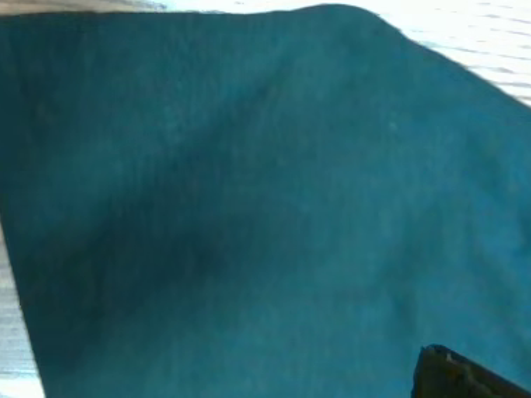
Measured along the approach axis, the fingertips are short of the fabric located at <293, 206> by 9.8 cm.
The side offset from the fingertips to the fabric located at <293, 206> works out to 3.9 cm to the right.
